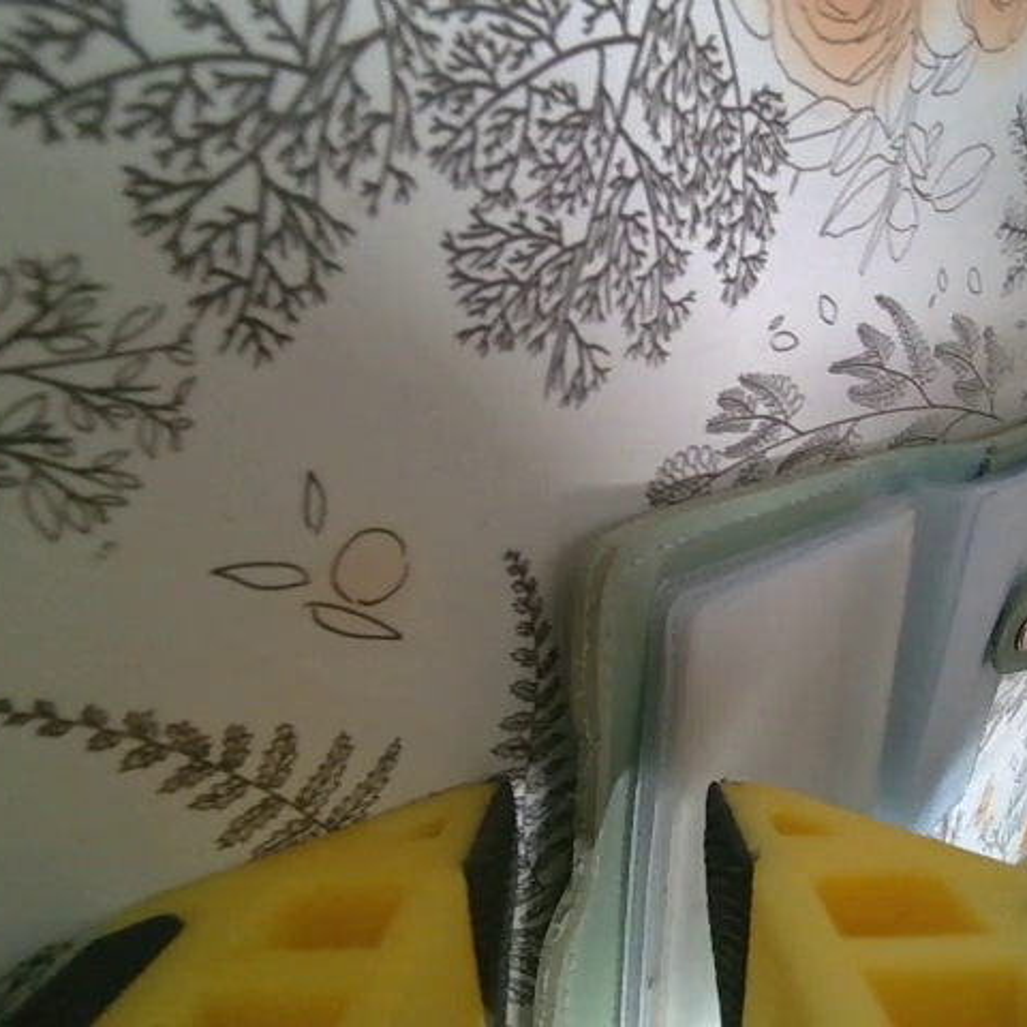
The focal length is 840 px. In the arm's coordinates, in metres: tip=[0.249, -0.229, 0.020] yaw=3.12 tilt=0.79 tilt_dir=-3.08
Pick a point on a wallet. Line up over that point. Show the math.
Wallet: pixel (801, 621)
Spot straight below the gripper: (580, 799)
Error right in the image ≈ 0.038 m
Error up in the image ≈ 0.010 m
Image right, in the arm's axes = (cos(yaw), sin(yaw)) = (cos(3.12), sin(3.12)) = (-1.000, 0.022)
Image up, in the arm's axes = (-sin(yaw), cos(yaw)) = (-0.022, -1.000)
Move = error right × image right + error up × image up = 0.038 × (-1.000, 0.022) + 0.010 × (-0.022, -1.000) = (-0.038, -0.009) m
Goal = tip + move = (0.249, -0.229) + (-0.038, -0.009) = (0.211, -0.238) m
Length of the move = √((-0.038)² + (-0.009)²) = 0.039 m
Lined up to begin with (within 0.02 m)? 0.039 ≥ 0.02, so no
